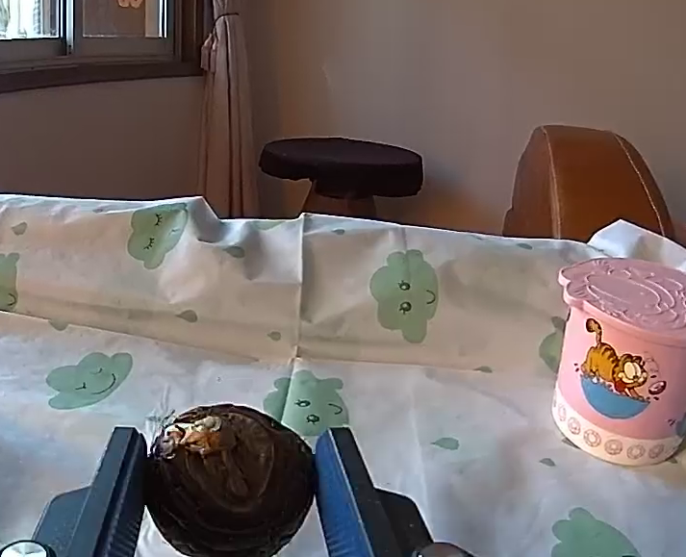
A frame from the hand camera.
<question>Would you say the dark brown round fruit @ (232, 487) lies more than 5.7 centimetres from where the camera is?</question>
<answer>yes</answer>
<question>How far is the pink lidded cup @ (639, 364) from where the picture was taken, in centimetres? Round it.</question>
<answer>26 centimetres</answer>
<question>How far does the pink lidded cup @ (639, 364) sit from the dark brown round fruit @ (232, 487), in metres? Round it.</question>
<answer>0.22 metres</answer>
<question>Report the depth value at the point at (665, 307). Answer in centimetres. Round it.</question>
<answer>27 centimetres</answer>
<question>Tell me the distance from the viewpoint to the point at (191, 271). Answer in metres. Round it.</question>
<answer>0.37 metres</answer>
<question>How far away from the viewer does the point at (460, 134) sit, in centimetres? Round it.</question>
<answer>233 centimetres</answer>
